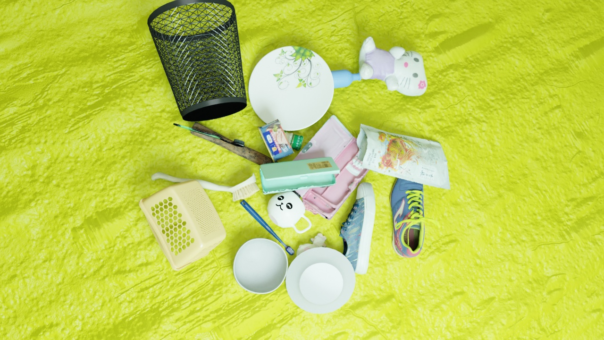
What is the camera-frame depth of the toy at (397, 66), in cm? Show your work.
Opposite edges: (358, 57), (426, 79)
Real span across the line of sight: about 19.7 cm
Apparent span = sqrt((426 - 358)^2 + (79 - 57)^2) = 71 px
Focal length: about 430 px
Distance = focal length * real span / apparent span = 430 * 19.7 / 71 = 119.3 cm
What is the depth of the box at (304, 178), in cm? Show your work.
Opposite edges: (260, 179), (339, 169)
Real span across the line of sight: about 19.1 cm
Apparent span = sqrt((339 - 260)^2 + (179 - 169)^2) = 80 px
Distance = focal length * real span / apparent span = 430 * 19.1 / 80 = 102.7 cm
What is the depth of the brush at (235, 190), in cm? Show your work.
Opposite edges: (151, 178), (255, 180)
Real span across the line of sight: about 26.3 cm
Apparent span = sqrt((255 - 151)^2 + (180 - 178)^2) = 104 px
Distance = focal length * real span / apparent span = 430 * 26.3 / 104 = 108.7 cm
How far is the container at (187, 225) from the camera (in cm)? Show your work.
Opposite edges: (167, 187), (202, 257)
Real span across the line of sight: about 18.7 cm
Apparent span = sqrt((202 - 167)^2 + (257 - 187)^2) = 78 px
Distance = focal length * real span / apparent span = 430 * 18.7 / 78 = 103.1 cm
